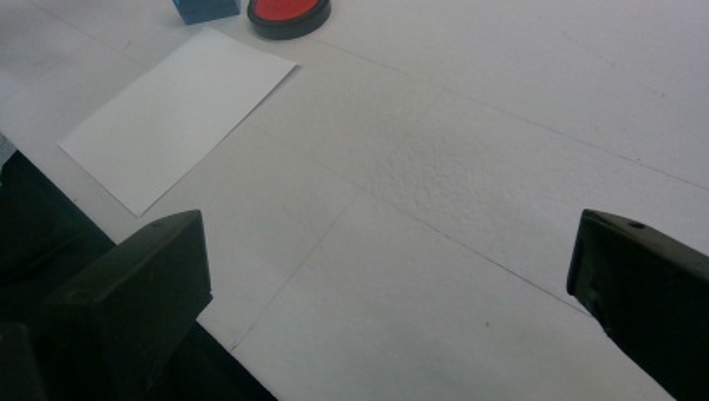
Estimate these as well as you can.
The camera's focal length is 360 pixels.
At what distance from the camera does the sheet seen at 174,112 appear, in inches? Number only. 10.3
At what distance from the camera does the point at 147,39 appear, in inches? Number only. 12.4
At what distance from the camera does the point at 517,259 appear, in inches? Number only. 6.9
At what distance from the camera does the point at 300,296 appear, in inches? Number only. 7.1
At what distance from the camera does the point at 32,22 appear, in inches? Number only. 13.8
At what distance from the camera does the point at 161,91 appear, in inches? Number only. 10.9
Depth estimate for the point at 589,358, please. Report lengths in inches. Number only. 5.9
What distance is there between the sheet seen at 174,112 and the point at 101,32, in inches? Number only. 6.0
